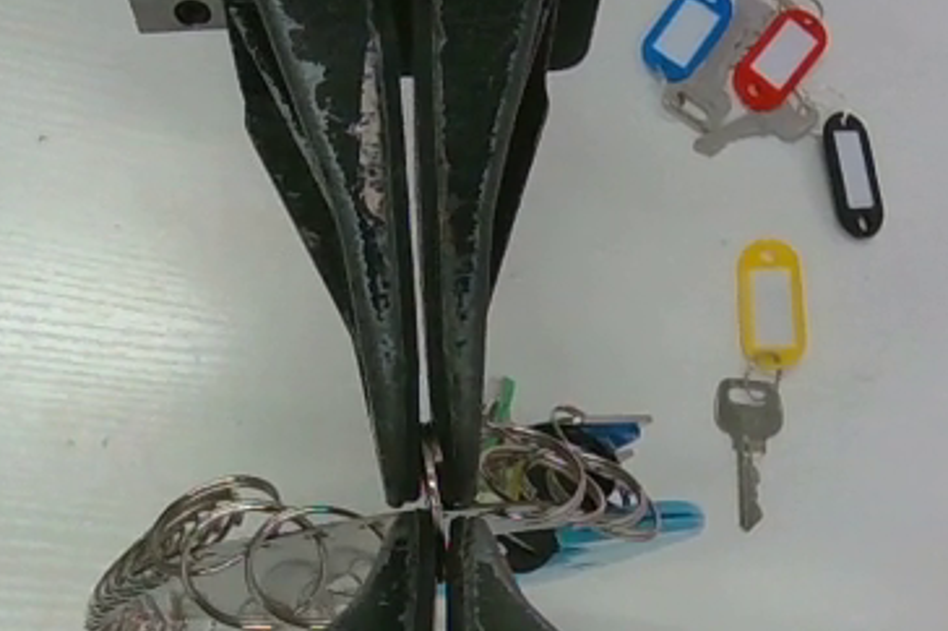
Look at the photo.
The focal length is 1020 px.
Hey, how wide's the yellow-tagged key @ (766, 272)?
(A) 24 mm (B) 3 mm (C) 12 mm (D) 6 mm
(A)
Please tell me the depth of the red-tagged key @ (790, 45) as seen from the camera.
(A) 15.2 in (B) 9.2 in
(A)
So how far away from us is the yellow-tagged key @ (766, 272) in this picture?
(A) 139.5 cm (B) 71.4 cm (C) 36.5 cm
(C)
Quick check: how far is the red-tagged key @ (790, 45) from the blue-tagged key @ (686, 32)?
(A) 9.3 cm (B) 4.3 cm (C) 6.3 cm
(B)
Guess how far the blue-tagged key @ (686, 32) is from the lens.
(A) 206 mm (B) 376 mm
(B)
